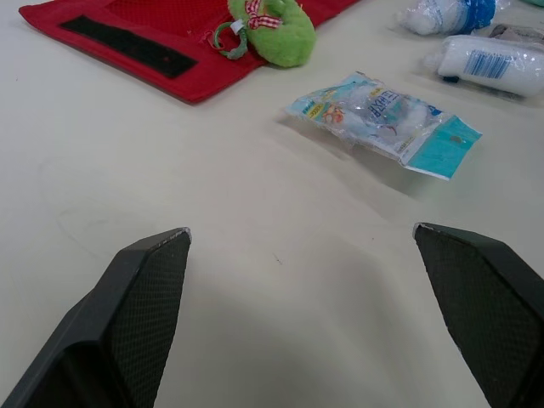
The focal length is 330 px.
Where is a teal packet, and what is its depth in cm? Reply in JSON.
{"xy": [427, 139], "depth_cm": 15.8}
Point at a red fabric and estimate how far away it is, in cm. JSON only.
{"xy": [176, 25], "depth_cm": 24.6}
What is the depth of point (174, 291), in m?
0.087
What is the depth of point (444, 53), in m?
0.217
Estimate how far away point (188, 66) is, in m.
0.205
